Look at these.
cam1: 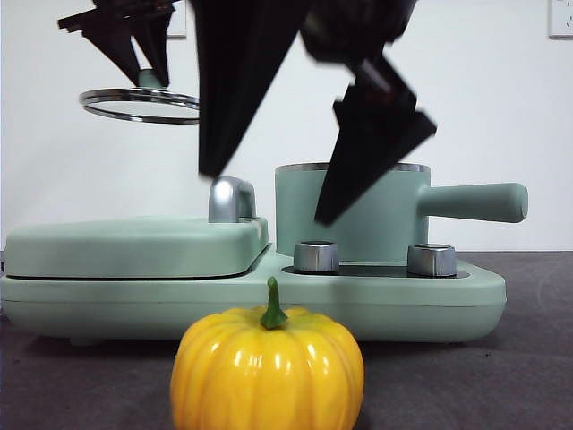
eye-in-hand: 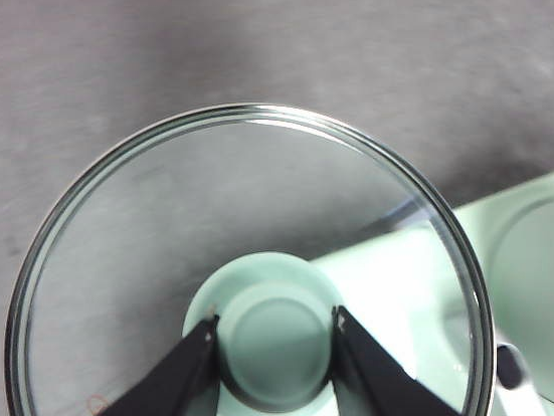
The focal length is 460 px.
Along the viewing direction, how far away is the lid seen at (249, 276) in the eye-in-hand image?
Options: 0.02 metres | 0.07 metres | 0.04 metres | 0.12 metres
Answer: 0.12 metres
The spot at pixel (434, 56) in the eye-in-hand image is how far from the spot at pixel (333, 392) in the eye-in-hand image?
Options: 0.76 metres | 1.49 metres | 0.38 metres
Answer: 0.38 metres
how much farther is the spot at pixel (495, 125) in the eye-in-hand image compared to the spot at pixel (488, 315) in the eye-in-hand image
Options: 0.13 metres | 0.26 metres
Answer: 0.26 metres
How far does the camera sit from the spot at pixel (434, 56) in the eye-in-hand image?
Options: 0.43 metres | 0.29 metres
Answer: 0.43 metres
